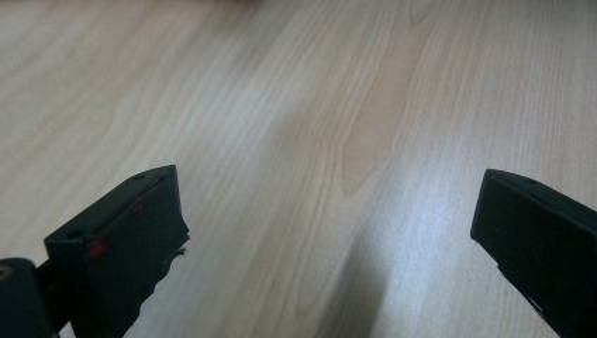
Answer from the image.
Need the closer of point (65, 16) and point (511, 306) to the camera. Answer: point (511, 306)
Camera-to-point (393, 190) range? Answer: 15.3 centimeters
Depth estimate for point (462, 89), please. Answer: 18.1 centimeters
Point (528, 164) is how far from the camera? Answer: 16.3 centimeters
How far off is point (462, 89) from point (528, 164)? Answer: 5.5 centimeters
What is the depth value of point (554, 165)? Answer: 16.3 centimeters
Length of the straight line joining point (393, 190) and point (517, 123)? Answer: 8.8 centimeters
